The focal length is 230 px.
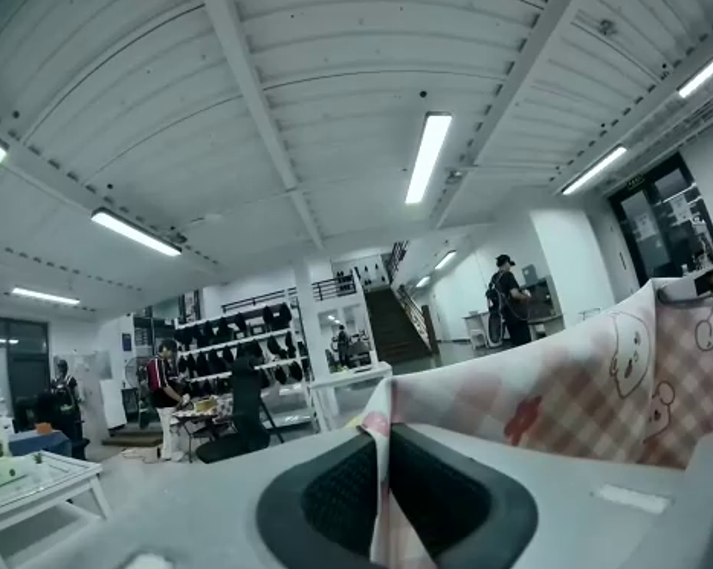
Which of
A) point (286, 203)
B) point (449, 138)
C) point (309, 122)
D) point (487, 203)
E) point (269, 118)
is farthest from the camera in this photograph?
point (487, 203)

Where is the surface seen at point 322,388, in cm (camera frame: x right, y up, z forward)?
(-32.4, -94.8, 198.6)

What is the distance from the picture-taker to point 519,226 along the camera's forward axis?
3160 mm

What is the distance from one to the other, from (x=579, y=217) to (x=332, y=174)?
410.2cm

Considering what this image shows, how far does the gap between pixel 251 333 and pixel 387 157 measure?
9.447ft

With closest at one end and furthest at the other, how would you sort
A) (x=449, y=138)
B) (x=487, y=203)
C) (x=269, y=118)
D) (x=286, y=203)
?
(x=269, y=118) < (x=449, y=138) < (x=286, y=203) < (x=487, y=203)

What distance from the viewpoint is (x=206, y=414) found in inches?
83.86

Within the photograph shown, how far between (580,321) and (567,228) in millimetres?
1546

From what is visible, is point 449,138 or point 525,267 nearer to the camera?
point 449,138

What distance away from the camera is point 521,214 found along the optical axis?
3.077 metres

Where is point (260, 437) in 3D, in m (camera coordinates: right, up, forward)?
(-0.830, -1.238, 1.615)

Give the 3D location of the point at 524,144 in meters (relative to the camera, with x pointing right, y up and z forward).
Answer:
(1.950, 1.762, 2.142)

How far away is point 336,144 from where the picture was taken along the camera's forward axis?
2.049 m

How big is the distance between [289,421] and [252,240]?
2.711 m

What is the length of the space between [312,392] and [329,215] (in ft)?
7.751

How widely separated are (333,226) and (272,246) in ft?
3.567

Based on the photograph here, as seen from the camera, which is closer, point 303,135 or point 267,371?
point 303,135

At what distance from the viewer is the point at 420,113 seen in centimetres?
178.6

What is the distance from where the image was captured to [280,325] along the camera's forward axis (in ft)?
10.421

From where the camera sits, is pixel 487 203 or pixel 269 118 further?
pixel 487 203

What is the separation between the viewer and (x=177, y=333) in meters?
3.076

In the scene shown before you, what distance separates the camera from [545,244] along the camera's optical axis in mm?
2792

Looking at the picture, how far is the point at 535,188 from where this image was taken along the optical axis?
119.48 inches
